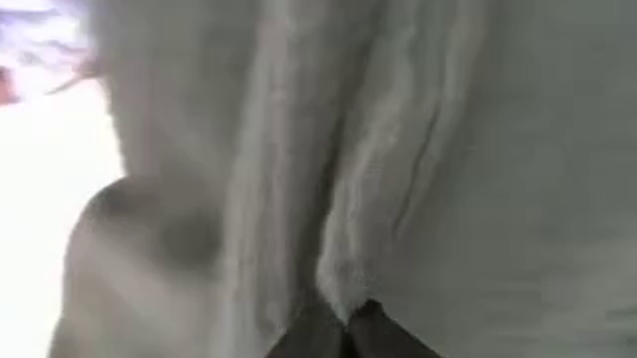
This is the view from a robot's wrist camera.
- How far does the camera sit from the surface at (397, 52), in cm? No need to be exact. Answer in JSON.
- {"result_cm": 13}
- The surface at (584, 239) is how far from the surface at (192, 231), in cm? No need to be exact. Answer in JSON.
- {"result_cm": 9}
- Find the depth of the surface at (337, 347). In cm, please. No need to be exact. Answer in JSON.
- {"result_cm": 9}
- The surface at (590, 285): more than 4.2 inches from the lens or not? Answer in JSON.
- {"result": true}
